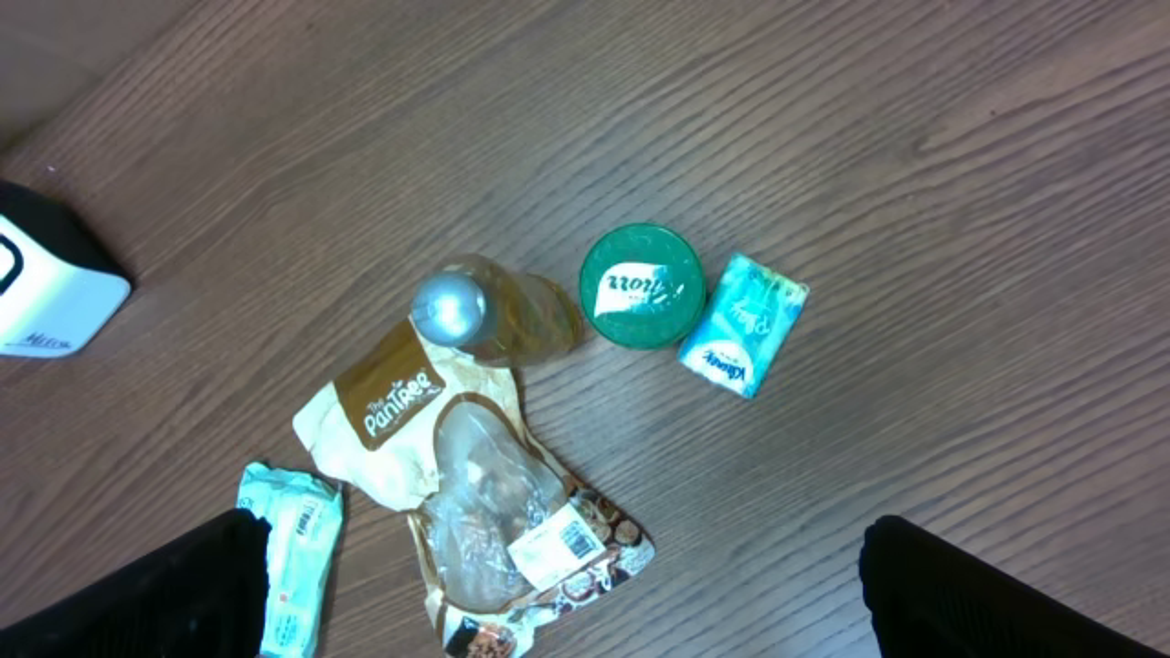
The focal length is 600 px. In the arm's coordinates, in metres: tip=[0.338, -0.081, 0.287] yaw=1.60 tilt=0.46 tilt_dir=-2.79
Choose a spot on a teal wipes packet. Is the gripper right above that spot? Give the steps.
Teal wipes packet: at (728, 350)
Spot straight below the gripper: (653, 383)
Error right in the picture ≈ 0.045 m
Error up in the picture ≈ 0.023 m
Picture right, in the arm's axes = (cos(yaw), sin(yaw)) = (cos(1.60), sin(1.60)) = (-0.029, 1.000)
Picture up, in the arm's axes = (-sin(yaw), cos(yaw)) = (-1.000, -0.029)
Move = error right × picture right + error up × picture up = 0.045 × (-0.029, 1.000) + 0.023 × (-1.000, -0.029) = (-0.024, 0.044) m
Target = tip + move = (0.338, -0.081) + (-0.024, 0.044) = (0.314, -0.037) m
Distance to move = √((-0.024)² + 0.044²) = 0.050 m
Lined up (within 0.02 m)? 0.050 ≥ 0.02, so no
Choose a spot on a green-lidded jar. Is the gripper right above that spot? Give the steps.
Green-lidded jar: at (644, 289)
Spot straight below the gripper: (653, 383)
Error right in the picture ≈ -0.001 m
Error up in the picture ≈ 0.055 m
Picture right, in the arm's axes = (cos(yaw), sin(yaw)) = (cos(1.60), sin(1.60)) = (-0.029, 1.000)
Picture up, in the arm's axes = (-sin(yaw), cos(yaw)) = (-1.000, -0.029)
Move = error right × picture right + error up × picture up = -0.001 × (-0.029, 1.000) + 0.055 × (-1.000, -0.029) = (-0.055, -0.003) m
Target = tip + move = (0.338, -0.081) + (-0.055, -0.003) = (0.283, -0.084) m
Distance to move = √((-0.055)² + (-0.003)²) = 0.055 m
Lined up (within 0.02 m)? 0.055 ≥ 0.02, so no
